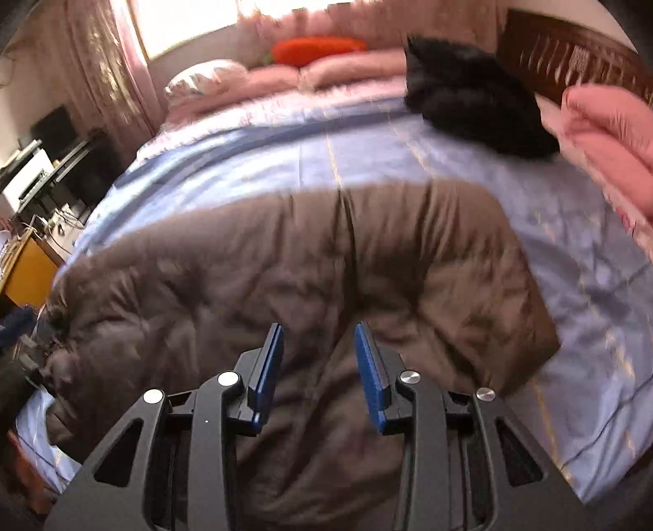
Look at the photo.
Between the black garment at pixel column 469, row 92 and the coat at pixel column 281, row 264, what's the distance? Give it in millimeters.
516
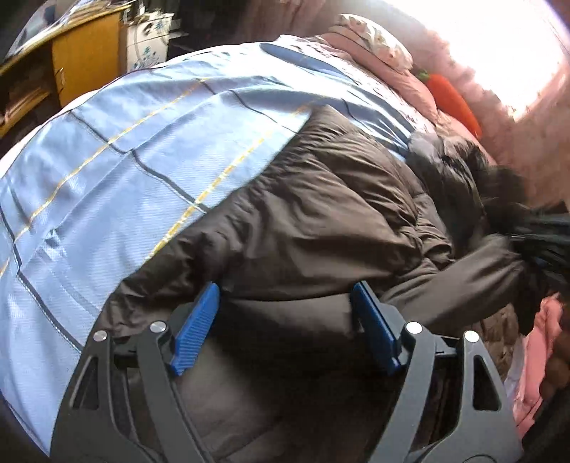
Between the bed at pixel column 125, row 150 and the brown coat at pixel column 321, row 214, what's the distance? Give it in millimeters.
209
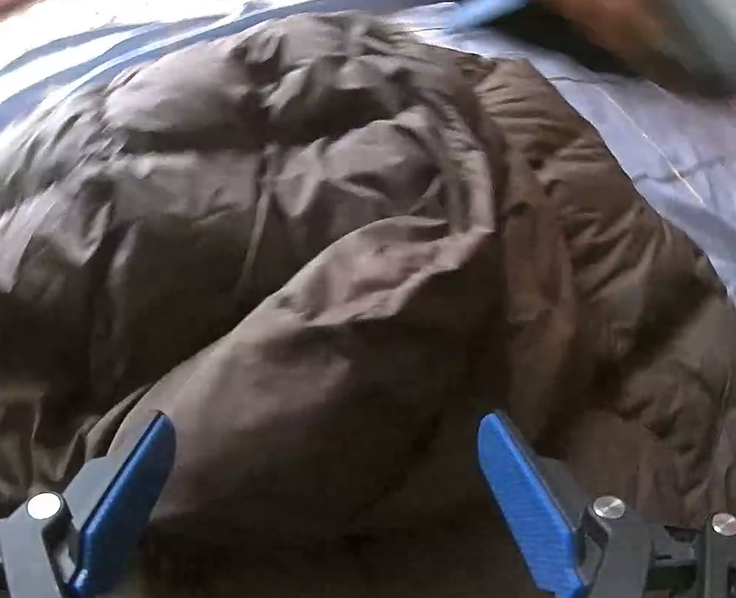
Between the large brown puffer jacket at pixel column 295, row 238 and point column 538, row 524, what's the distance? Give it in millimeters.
145
